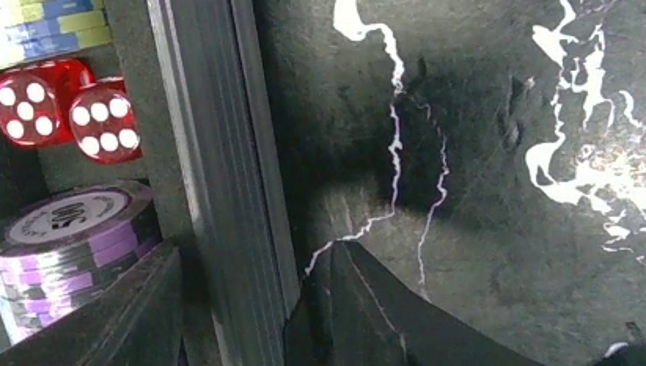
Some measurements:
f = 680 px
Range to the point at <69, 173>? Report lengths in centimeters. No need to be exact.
17 centimeters
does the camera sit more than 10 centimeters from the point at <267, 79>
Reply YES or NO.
YES
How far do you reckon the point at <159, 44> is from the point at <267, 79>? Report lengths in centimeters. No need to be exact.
5 centimeters
